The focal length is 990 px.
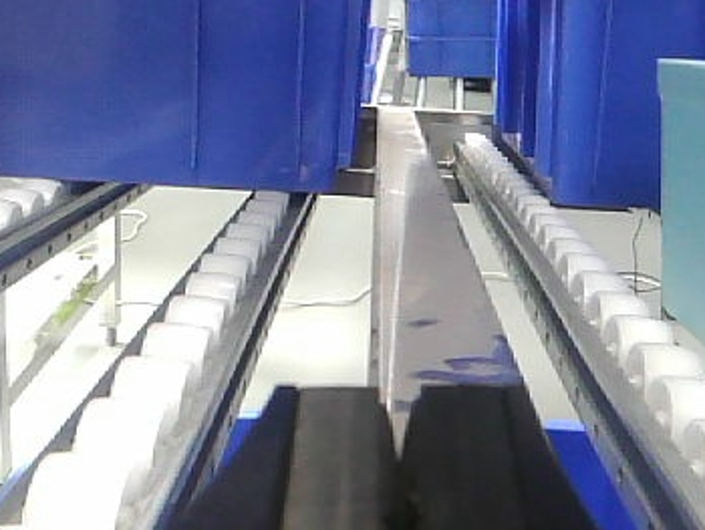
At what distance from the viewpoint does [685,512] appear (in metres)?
0.312

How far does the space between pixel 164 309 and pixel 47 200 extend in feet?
0.663

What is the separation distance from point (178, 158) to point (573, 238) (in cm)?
25.1

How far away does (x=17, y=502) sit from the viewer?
11.14 inches

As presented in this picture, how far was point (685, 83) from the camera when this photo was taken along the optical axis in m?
0.399

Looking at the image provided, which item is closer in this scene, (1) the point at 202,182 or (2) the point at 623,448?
(2) the point at 623,448

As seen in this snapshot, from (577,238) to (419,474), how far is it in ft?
1.692

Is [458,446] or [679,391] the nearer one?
[458,446]

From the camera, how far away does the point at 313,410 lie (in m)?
0.108

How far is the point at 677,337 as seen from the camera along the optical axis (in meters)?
0.425

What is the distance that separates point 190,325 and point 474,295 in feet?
0.394

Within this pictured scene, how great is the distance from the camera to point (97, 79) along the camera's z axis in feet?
2.022

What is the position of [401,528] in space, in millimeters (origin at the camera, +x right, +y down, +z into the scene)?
(4, 23, 92)

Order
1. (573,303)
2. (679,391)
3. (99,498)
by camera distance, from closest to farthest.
(99,498) < (679,391) < (573,303)

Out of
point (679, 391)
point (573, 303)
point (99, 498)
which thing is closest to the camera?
point (99, 498)

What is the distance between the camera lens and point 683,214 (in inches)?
16.78

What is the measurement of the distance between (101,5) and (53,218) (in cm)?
13.3

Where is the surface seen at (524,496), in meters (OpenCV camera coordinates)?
(0.015, 0.021, 0.092)

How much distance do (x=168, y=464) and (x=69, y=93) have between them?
36.4 cm

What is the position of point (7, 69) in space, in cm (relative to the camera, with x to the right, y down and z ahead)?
(-21.2, -12.0, 61.4)

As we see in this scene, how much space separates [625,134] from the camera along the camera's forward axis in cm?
64.1

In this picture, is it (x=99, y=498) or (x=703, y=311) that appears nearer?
(x=99, y=498)

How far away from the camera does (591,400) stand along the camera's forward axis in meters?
0.430
